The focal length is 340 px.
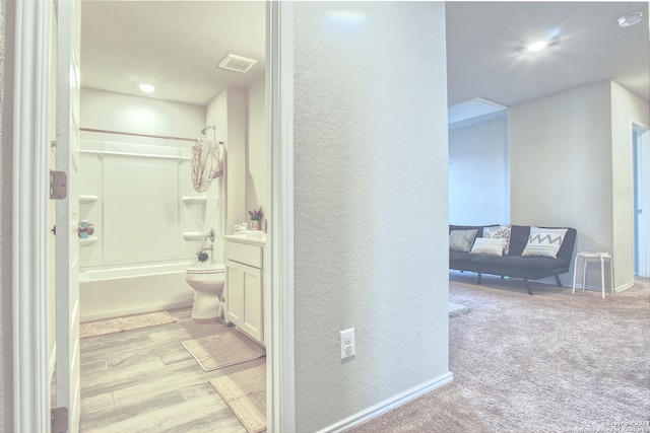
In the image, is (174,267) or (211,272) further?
(174,267)

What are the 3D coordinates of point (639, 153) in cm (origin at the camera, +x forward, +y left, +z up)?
(479, -437, 88)

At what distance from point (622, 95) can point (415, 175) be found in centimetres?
415

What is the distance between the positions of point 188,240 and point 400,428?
11.2 feet

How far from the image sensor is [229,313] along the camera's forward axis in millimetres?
2840

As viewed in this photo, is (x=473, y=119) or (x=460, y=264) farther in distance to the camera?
(x=473, y=119)

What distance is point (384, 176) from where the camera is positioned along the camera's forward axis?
156 cm

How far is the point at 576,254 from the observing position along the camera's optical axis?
163 inches

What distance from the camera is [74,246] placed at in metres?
1.33

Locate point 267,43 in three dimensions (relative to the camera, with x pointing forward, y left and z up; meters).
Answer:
(1.30, 0.22, 0.66)

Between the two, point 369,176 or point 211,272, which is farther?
point 211,272

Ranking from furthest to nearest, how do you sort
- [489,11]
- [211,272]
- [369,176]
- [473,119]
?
1. [473,119]
2. [211,272]
3. [489,11]
4. [369,176]

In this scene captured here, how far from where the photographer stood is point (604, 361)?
2070 mm

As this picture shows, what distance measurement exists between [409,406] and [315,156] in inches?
47.8

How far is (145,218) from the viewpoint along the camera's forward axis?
3941 mm

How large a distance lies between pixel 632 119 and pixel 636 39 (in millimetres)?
1756

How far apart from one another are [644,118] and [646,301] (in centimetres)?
268

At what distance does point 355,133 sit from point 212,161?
260cm

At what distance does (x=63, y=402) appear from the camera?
105 centimetres

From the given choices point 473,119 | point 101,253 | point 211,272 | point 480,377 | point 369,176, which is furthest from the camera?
point 473,119

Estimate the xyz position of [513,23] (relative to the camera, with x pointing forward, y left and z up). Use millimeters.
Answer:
(2742, -1502, 1539)

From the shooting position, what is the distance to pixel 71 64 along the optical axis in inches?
45.3

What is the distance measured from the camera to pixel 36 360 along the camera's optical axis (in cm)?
84
